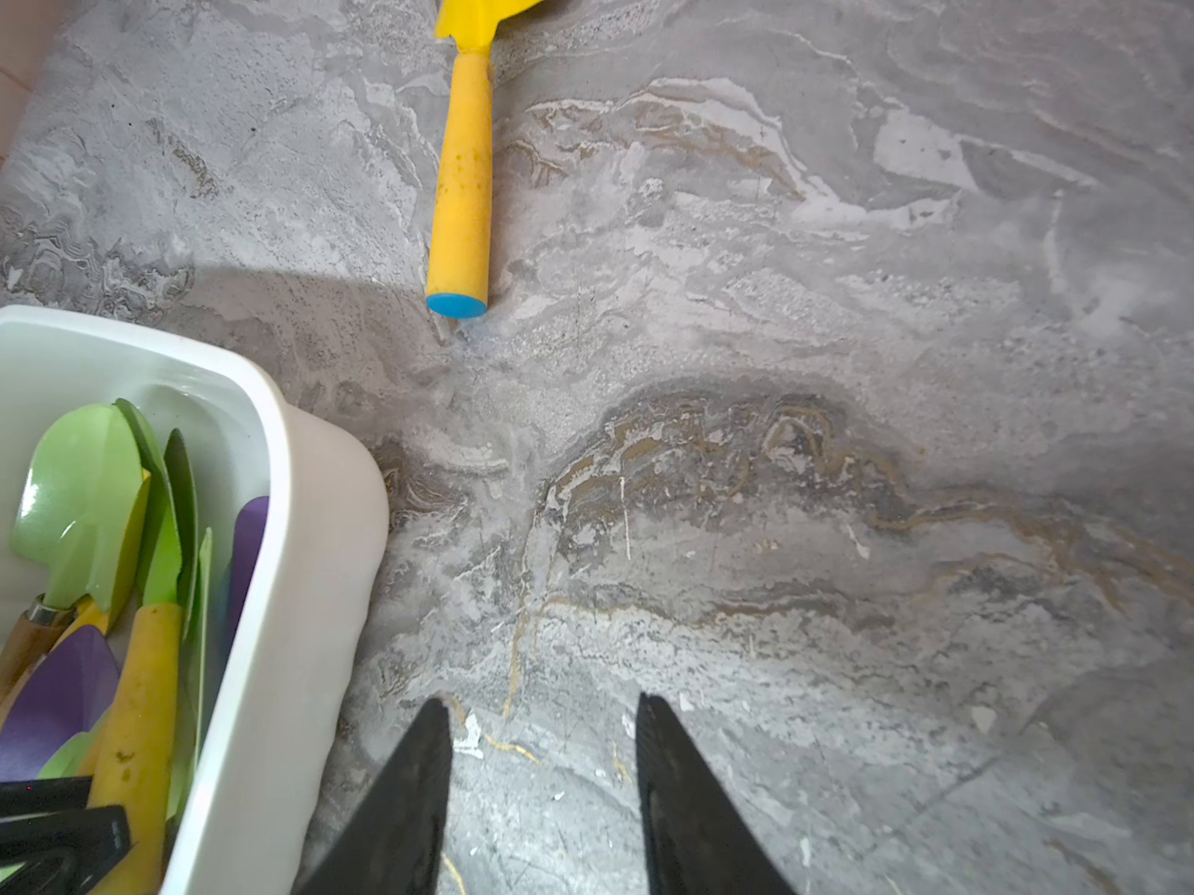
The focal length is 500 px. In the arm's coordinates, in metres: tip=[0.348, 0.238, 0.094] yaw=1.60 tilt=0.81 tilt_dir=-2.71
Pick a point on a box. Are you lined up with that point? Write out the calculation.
Box: at (280, 495)
Going straight down, the gripper lands at: (641, 668)
Offset right in the image ≈ -0.085 m
Offset up in the image ≈ 0.047 m
Image right, in the arm's axes = (cos(yaw), sin(yaw)) = (cos(1.60), sin(1.60)) = (-0.029, 1.000)
Image up, in the arm's axes = (-sin(yaw), cos(yaw)) = (-1.000, -0.029)
Move = offset right × image right + offset up × image up = -0.085 × (-0.029, 1.000) + 0.047 × (-1.000, -0.029) = (-0.045, -0.086) m
Goal = tip + move = (0.348, 0.238) + (-0.045, -0.086) = (0.303, 0.152) m
Distance to move = √((-0.045)² + (-0.086)²) = 0.097 m
Lined up (within 0.02 m)? 0.097 ≥ 0.02, so no
